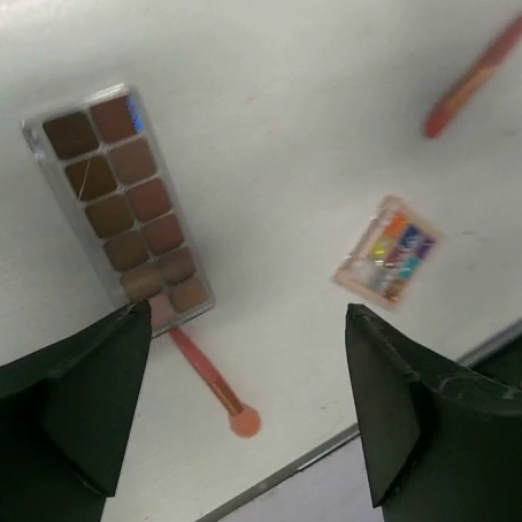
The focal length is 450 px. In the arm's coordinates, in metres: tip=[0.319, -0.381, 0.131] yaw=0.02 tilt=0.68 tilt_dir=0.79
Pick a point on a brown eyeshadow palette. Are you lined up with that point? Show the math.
Brown eyeshadow palette: at (125, 204)
Where the gripper would land if it went straight down: (151, 220)
Offset right in the picture ≈ -0.012 m
Offset up in the picture ≈ 0.010 m
Picture right, in the arm's axes = (cos(yaw), sin(yaw)) = (cos(0.02), sin(0.02)) = (1.000, 0.020)
Picture up, in the arm's axes = (-sin(yaw), cos(yaw)) = (-0.020, 1.000)
Move = offset right × picture right + offset up × picture up = -0.012 × (1.000, 0.020) + 0.010 × (-0.020, 1.000) = (-0.012, 0.010) m
Goal = tip + move = (0.319, -0.381) + (-0.012, 0.010) = (0.307, -0.371) m
Distance to move = √((-0.012)² + 0.010²) = 0.016 m
Lined up (within 0.02 m)? 0.016 < 0.02, so yes
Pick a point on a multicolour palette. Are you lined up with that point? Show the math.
Multicolour palette: at (391, 252)
Where the gripper would land if it went straight down: (151, 220)
Offset right in the picture ≈ 0.170 m
Offset up in the picture ≈ -0.054 m
Picture right, in the arm's axes = (cos(yaw), sin(yaw)) = (cos(0.02), sin(0.02)) = (1.000, 0.020)
Picture up, in the arm's axes = (-sin(yaw), cos(yaw)) = (-0.020, 1.000)
Move = offset right × picture right + offset up × picture up = 0.170 × (1.000, 0.020) + (-0.054) × (-0.020, 1.000) = (0.171, -0.051) m
Goal = tip + move = (0.319, -0.381) + (0.171, -0.051) = (0.490, -0.432) m
Distance to move = √(0.171² + (-0.051)²) = 0.178 m
Lined up (within 0.02 m)? 0.178 ≥ 0.02, so no
